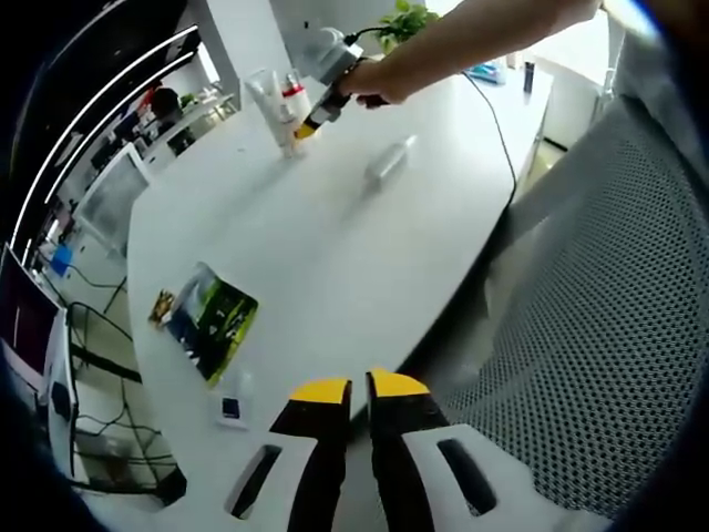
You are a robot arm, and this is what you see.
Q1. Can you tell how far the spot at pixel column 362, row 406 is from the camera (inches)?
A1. It's 6.9 inches away.

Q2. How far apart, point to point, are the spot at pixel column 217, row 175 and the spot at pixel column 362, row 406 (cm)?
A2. Just about 55.5 centimeters.

